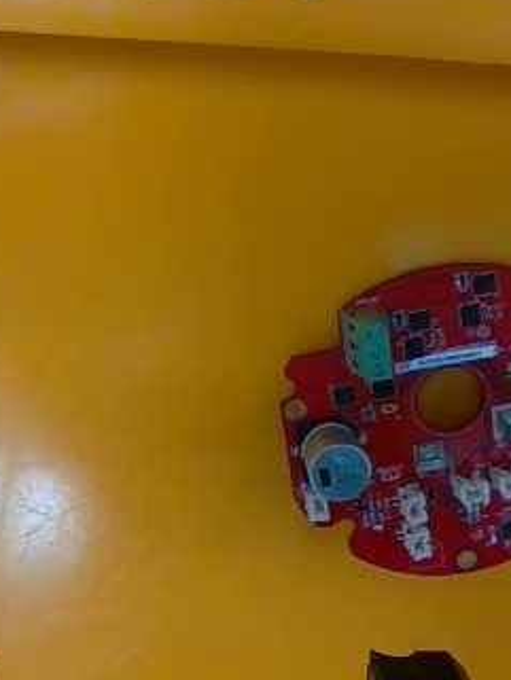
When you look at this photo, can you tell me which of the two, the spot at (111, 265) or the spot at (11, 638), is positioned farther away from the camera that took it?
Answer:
the spot at (11, 638)
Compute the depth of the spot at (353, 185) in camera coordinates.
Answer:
0.211 m
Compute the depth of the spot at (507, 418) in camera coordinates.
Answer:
0.237 m
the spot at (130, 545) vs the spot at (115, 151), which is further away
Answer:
the spot at (130, 545)
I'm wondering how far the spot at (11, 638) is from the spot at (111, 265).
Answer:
0.133 m
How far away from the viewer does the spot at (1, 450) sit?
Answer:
0.234 m
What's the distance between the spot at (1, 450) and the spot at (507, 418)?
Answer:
0.142 m
